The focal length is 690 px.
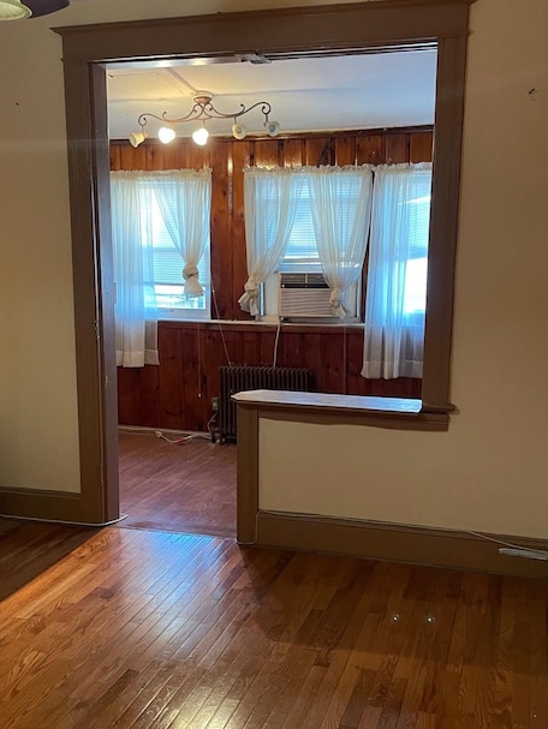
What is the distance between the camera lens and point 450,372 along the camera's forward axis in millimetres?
3116

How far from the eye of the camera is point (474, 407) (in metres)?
3.10

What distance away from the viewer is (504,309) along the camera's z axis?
3006 mm

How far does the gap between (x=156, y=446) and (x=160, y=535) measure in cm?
208

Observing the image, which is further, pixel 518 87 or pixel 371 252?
pixel 371 252

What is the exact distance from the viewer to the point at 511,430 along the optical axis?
10.0ft

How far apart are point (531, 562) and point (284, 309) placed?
11.0 ft

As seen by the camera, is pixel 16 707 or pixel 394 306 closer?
pixel 16 707

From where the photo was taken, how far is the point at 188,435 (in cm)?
604

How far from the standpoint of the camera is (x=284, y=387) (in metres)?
5.72

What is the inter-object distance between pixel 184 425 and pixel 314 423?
302 cm

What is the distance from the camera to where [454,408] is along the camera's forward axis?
312 cm

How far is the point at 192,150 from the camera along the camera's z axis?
6.05 metres

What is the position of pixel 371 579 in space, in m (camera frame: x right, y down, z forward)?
(0.44, 0.96, 3.09)

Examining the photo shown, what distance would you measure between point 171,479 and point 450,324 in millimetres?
2405

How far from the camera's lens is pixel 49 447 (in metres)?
3.77

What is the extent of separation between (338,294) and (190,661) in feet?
12.3

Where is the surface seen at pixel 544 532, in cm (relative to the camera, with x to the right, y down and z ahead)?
(121, 75, 306)

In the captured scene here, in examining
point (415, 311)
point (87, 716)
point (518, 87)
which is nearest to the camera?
point (87, 716)

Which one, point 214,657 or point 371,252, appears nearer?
point 214,657

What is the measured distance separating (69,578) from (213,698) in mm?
1151

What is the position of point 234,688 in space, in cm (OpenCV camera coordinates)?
(-13, 108, 230)

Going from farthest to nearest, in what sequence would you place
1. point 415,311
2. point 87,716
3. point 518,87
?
1. point 415,311
2. point 518,87
3. point 87,716
